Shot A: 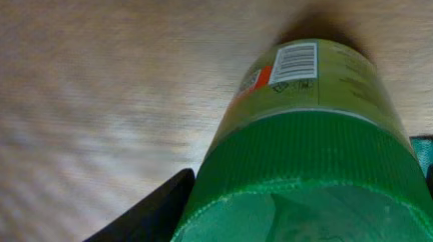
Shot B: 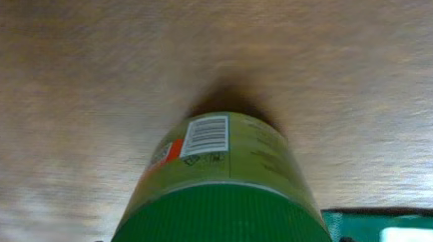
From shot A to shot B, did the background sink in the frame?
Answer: Yes
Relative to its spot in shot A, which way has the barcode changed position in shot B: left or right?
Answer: Left
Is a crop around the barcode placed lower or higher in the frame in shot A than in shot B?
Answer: Higher
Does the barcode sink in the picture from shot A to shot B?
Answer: Yes
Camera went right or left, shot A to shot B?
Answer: Right
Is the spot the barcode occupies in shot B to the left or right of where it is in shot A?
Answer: Left
